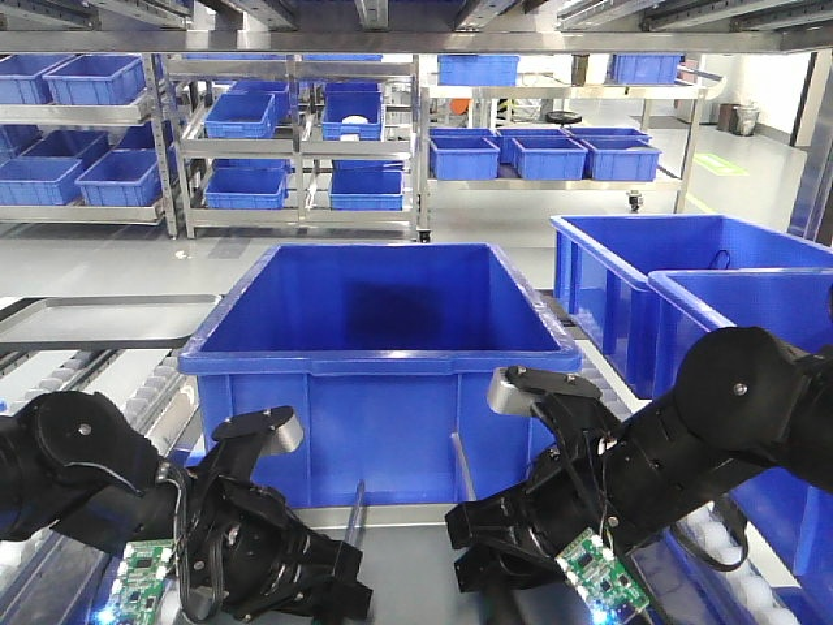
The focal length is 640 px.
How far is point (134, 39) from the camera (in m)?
1.034
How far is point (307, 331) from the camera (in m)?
1.020
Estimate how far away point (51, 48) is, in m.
1.020
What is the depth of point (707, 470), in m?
0.314
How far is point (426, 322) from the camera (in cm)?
102.5
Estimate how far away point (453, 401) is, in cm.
58.4
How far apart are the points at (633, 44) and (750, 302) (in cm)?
51.2
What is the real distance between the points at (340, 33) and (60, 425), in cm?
90.1
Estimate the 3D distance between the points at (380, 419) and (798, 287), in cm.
55.3
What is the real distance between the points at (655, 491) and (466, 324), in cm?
70.2
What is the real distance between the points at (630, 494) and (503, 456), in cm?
26.7
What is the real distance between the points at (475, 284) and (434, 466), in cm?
45.7
